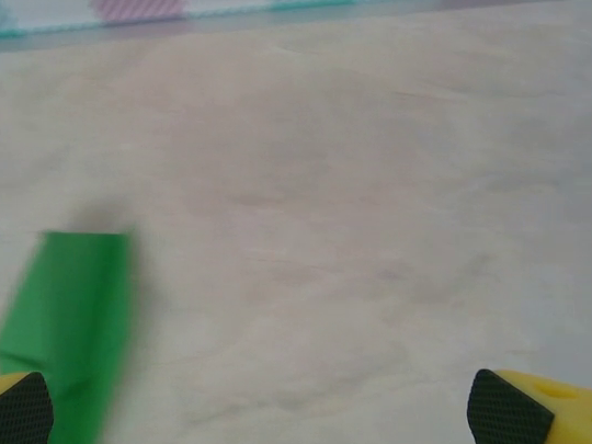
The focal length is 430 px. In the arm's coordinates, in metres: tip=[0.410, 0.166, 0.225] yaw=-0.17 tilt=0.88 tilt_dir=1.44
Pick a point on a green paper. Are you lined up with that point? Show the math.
Green paper: pixel (64, 329)
Where the gripper would land if it went straight down: (277, 415)
Error right in the picture ≈ -0.146 m
Error up in the picture ≈ 0.056 m
Picture right, in the arm's axes = (cos(yaw), sin(yaw)) = (cos(-0.17), sin(-0.17)) = (0.986, -0.169)
Picture up, in the arm's axes = (-sin(yaw), cos(yaw)) = (0.169, 0.986)
Move = error right * picture right + error up * picture up = -0.146 * (0.986, -0.169) + 0.056 * (0.169, 0.986) = (-0.134, 0.080) m
New position = tip + move = (0.410, 0.166) + (-0.134, 0.080) = (0.276, 0.246) m
Length of the move = sqrt((-0.134)^2 + 0.080^2) = 0.156 m
Lined up (within 0.02 m)? 0.156 >= 0.02, so no
